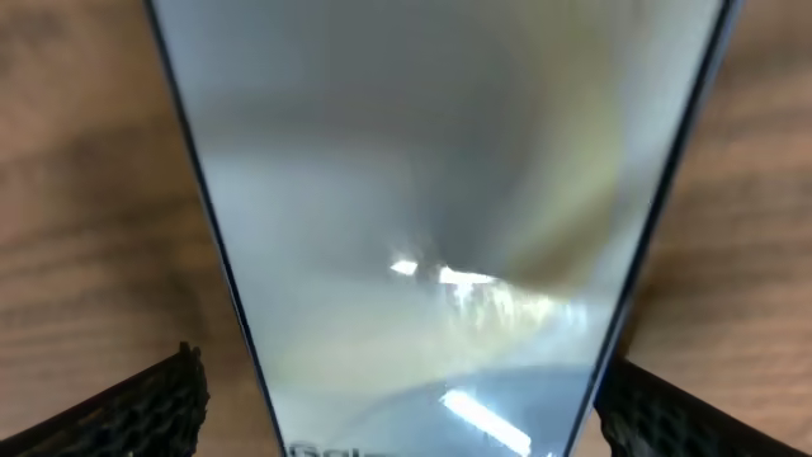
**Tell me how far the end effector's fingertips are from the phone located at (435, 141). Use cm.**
5.6

